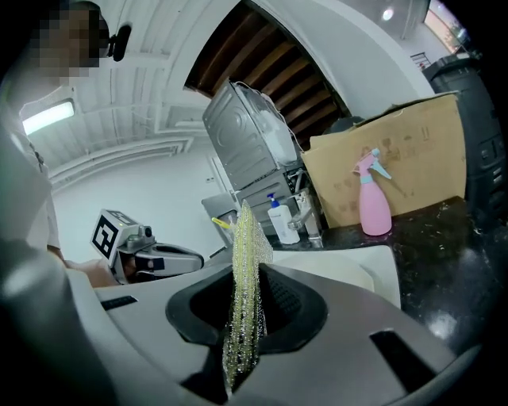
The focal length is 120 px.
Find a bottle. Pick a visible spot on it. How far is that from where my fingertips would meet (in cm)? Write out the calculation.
Where the fingertips would meet: pixel (244, 259), depth ≈ 10.7 cm
Bottle: pixel (279, 213), depth ≈ 40.8 cm
Ahead = object depth − fingertip depth = 40.8 − 10.7 = 30.1 cm
Right of the fingertips ≈ 10.4 cm
Down from the fingertips ≈ -1.5 cm
Straight-line distance = √(ahead² + right² + down²) = √(30.1² + 10.4² + (-1.5)²) = 31.9 cm
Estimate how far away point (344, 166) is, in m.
0.28
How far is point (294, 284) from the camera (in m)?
0.07
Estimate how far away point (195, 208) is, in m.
2.14
